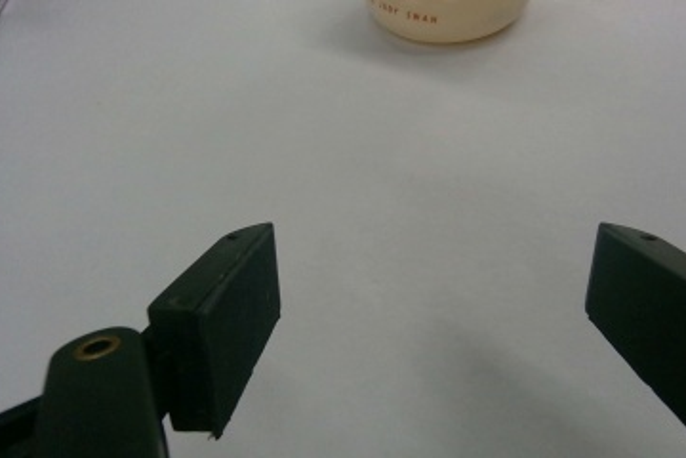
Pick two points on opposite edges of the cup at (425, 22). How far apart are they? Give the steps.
Physical size ≈ 7.7 cm
Edges: (378, 22), (511, 22)
Size in the image = 511 − 378 = 133 px
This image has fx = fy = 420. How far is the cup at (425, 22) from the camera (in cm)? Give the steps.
Distance from the camera = focal length × physical size / size in the image = 420 × 7.7 / 133 = 24.3 cm
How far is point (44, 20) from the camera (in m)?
0.307
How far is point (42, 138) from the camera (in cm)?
22.5
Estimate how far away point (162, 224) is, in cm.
18.3
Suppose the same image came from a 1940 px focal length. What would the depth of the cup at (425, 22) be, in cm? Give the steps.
Distance from the camera = focal length × physical size / size in the image = 1940 × 7.7 / 133 = 112.3 cm
